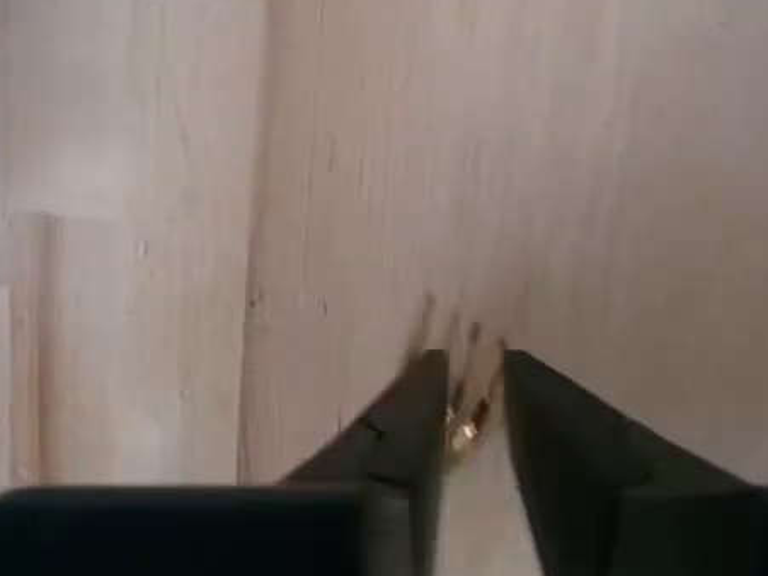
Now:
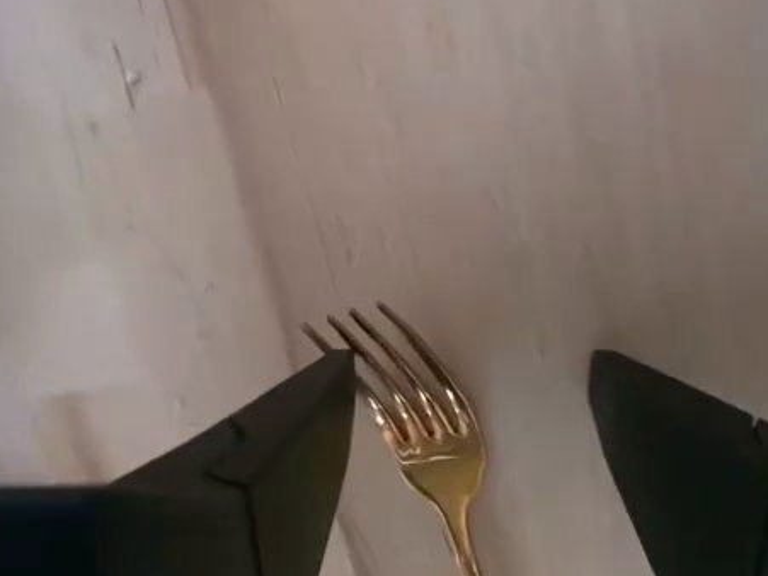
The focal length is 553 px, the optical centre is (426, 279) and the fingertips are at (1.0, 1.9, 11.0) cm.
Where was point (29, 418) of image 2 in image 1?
[8, 220]
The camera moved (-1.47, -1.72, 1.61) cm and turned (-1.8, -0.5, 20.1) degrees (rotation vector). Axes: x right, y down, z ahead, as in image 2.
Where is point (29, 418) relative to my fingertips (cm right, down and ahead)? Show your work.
Same point in image 1: (8, 220)
Lens distortion: small
Without the rotation = (8, 220) rotated by (1.8, 0.5, -20.1) degrees = (18, 349)
Disparity in y = 349 - 418 = -69 px
Pixels from centre = 349 - 279 = 70 px
Depth = (focal length · move down - pixels from centre · move ahead) / disparity = (553 · (-1.72) - 70 · 1.61) / (-69) = (-951.16 - 112.7) / (-69) = -1063.86 / (-69) = 15.4 cm
Right of the camera = (x - centre x) · depth / focal length = (29 - 426) · 15.4 / 553 = -11.1 cm
Down from the camera = (y - centre y) · depth / focal length = (418 - 279) · 15.4 / 553 = 3.9 cm
Offset = (right, down, depth) - fingertips = (-11.1, 3.9, 15.4) - (1.0, 1.9, 11.0) = (-12.1, 2.0, 4.4) cm
Between the fingers? no
